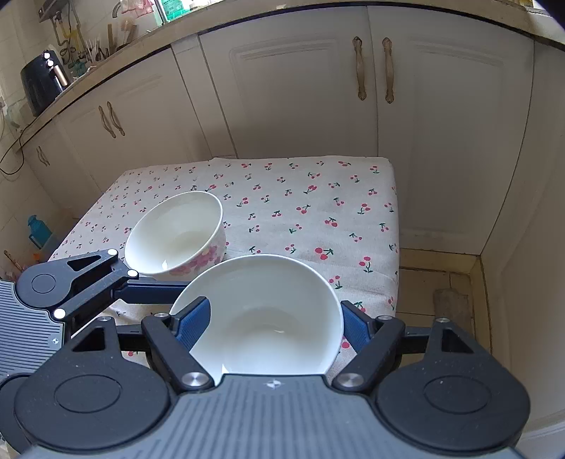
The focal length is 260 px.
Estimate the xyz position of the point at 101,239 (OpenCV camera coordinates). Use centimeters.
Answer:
(-29.4, 1.2, 35.5)

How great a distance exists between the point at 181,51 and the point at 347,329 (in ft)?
2.233

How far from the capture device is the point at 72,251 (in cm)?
35.6

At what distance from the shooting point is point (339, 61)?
0.452 meters

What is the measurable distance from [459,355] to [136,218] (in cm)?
42.1

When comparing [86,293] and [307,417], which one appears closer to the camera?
[307,417]

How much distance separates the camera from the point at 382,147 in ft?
1.833

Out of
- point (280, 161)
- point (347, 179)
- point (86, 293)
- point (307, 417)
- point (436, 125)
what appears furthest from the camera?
point (436, 125)

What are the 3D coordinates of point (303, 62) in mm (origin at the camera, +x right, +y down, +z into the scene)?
(47, -353, 474)

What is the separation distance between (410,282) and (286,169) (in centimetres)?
65.6

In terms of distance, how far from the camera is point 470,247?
0.668 m

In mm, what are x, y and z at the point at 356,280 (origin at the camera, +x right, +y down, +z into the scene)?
(62, 42, 213)

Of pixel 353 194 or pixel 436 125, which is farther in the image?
pixel 436 125

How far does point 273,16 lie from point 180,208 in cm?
44.3

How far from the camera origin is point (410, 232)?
719 mm

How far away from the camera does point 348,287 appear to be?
0.690ft

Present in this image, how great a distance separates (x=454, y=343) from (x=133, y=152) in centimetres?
99.5

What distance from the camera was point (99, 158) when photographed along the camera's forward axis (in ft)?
2.888

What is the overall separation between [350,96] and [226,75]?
0.944ft

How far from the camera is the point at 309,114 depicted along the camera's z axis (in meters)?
0.562

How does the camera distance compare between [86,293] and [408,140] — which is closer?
[86,293]

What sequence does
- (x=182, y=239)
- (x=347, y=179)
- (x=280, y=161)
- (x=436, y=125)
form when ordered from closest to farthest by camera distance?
(x=182, y=239) → (x=347, y=179) → (x=280, y=161) → (x=436, y=125)

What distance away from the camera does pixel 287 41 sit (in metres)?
0.446
